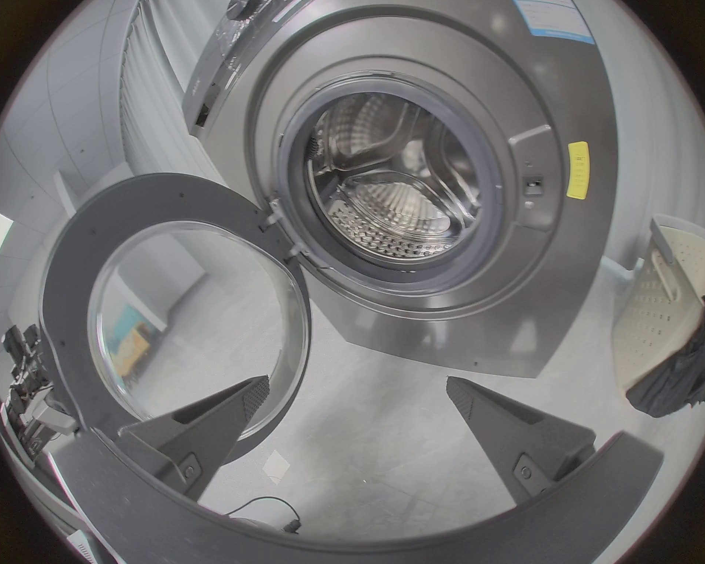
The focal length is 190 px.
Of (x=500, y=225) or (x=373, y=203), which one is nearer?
(x=500, y=225)

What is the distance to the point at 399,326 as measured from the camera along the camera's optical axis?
0.421 meters

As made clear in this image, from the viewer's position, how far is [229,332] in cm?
118.5

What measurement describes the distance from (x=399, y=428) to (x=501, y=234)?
1.620 feet

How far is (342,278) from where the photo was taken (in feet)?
1.317

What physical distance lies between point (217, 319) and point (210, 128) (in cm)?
160.7

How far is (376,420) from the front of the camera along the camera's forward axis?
1.495ft

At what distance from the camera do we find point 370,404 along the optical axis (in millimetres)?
498

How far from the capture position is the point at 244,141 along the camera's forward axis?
244 mm

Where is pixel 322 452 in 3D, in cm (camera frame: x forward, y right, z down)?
(43.4, -8.5, 48.6)

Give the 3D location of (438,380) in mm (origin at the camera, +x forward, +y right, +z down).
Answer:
(467, 235, 270)

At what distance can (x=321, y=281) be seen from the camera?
44.1 cm

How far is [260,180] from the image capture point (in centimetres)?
30.5

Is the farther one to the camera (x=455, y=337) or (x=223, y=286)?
(x=223, y=286)

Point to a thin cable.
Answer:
(266, 497)

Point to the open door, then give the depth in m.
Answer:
(174,294), 2.533 m

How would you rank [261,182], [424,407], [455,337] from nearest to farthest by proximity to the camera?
[261,182] → [455,337] → [424,407]

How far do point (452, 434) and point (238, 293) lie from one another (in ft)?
6.113

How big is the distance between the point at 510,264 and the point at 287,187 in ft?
1.112
